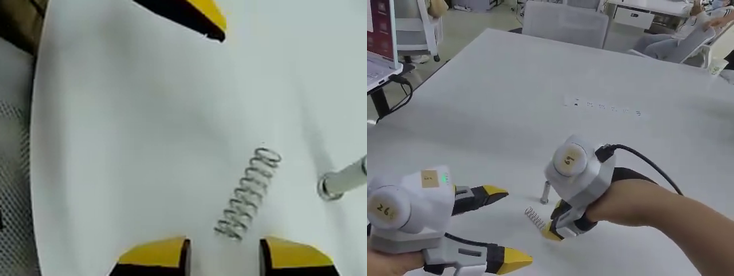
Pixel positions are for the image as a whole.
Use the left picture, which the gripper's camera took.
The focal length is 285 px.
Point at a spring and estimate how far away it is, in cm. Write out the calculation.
Position in the image: (249, 193)
Endpoints: (226, 236), (271, 152)
Apparent size = sqrt((271 - 226)^2 + (236 - 152)^2) = 95 px
True size: about 5.3 cm
Depth = focal length * true size / apparent size = 285 * 5.3 / 95 = 15.9 cm
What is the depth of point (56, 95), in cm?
18.3
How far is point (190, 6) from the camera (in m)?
0.109
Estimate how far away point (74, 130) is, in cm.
17.1
